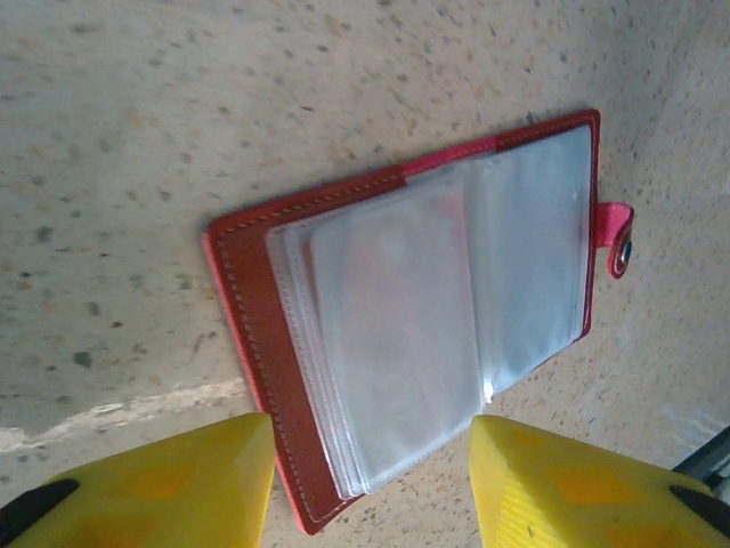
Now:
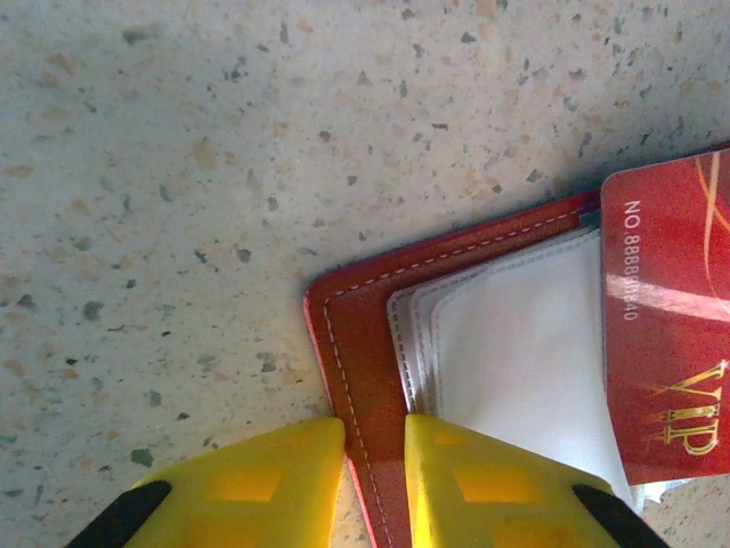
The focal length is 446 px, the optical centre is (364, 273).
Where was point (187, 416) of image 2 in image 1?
[120, 324]
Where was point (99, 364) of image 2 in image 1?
[49, 278]
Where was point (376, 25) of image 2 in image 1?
[258, 35]
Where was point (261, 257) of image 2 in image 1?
[178, 198]
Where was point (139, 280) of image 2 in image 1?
[83, 211]
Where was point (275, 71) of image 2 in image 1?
[186, 62]
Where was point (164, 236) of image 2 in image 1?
[103, 178]
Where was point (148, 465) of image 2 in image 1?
[88, 365]
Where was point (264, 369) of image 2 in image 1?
[181, 287]
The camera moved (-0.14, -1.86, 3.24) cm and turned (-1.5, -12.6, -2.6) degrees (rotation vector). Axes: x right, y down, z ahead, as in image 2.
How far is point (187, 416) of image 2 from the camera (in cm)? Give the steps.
Same point in image 1: (120, 324)
Lens distortion: small
With the camera's turn undone = (120, 324) rotated by (1.5, 12.6, 2.6) degrees = (234, 300)
Shift in y = 300 - 416 = -116 px
Pixels from centre = 300 - 273 = 27 px
Depth = (focal length * move down - pixels from centre * move ahead) / shift = (446 * (-1.86) - 27 * 3.24) / (-116) = (-829.56 - 87.48) / (-116) = -917.04 / (-116) = 7.9 cm
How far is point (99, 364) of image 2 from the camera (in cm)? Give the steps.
Same point in image 1: (49, 278)
Lens distortion: small
With the camera's turn undone = (49, 278) rotated by (1.5, 12.6, 2.6) degrees = (178, 256)
Shift in y = 256 - 364 = -108 px
Pixels from centre = 256 - 273 = -17 px
Depth = (focal length * move down - pixels from centre * move ahead) / shift = (446 * (-1.86) - (-17) * 3.24) / (-108) = (-829.56 - (-55.08)) / (-108) = -774.48 / (-108) = 7.2 cm
